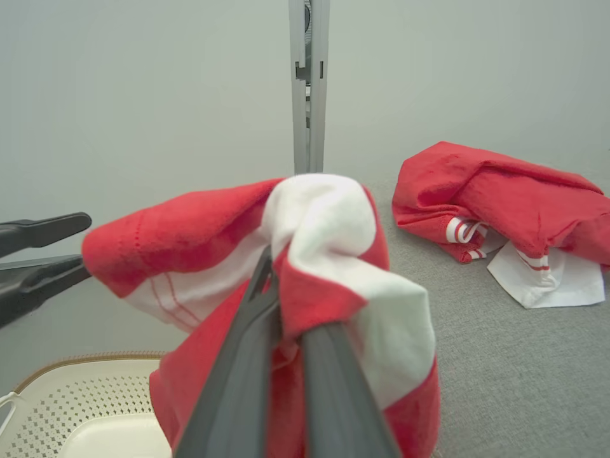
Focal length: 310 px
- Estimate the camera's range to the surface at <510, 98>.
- Approximately 83.0 centimeters
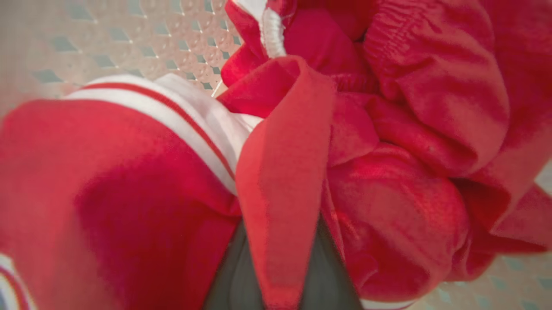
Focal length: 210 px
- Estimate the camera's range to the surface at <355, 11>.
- Approximately 10.5 centimeters
